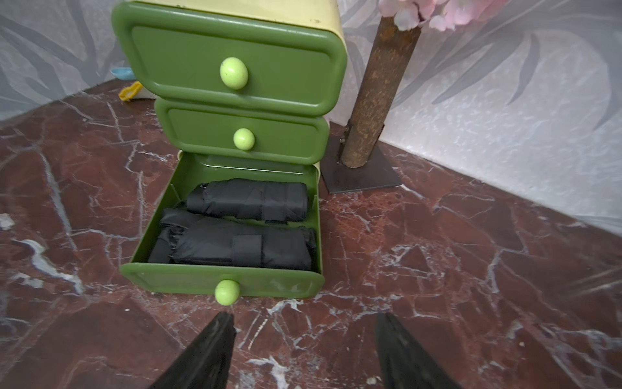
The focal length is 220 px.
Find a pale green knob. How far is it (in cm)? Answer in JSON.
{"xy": [227, 292], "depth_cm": 21.6}
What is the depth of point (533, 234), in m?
0.371
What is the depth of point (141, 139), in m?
0.403
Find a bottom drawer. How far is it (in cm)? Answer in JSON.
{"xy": [269, 283], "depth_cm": 22.5}
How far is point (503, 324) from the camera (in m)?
0.275
